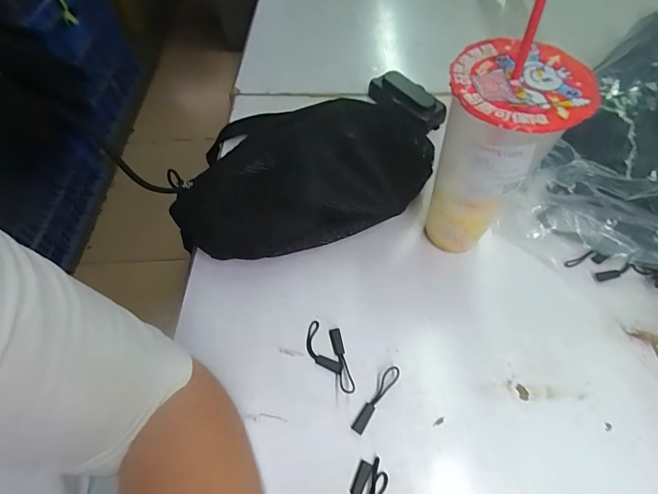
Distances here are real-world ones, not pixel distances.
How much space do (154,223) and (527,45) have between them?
4.842 feet

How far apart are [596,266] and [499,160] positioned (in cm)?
20.3

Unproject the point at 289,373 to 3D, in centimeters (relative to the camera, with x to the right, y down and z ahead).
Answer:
(-3.4, 11.0, 32.3)

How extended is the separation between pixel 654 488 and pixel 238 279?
37.1 centimetres

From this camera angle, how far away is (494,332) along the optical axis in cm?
33.5

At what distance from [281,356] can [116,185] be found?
1.345 m

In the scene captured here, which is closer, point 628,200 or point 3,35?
point 628,200

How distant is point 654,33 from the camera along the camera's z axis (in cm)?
41.6

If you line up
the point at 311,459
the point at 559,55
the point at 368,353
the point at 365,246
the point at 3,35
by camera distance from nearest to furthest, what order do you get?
1. the point at 559,55
2. the point at 311,459
3. the point at 368,353
4. the point at 365,246
5. the point at 3,35

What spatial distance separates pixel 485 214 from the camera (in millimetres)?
313

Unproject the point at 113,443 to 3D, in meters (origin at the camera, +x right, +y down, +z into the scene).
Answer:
(-0.115, 0.105, 0.198)

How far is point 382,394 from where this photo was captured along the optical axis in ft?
1.010

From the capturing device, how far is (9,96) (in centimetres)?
88.6

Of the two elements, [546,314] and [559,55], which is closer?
[559,55]

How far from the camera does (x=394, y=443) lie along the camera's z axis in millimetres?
292

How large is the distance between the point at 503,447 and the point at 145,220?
147.3cm

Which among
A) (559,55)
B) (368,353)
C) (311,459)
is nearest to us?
(559,55)

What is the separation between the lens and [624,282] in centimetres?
35.5

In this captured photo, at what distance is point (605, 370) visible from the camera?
1.040 feet

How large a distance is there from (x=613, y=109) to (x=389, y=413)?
1.191 ft

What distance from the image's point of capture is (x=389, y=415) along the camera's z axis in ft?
0.988

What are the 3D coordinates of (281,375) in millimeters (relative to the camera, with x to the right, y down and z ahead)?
(-42, 111, 324)

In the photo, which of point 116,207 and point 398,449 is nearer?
point 398,449
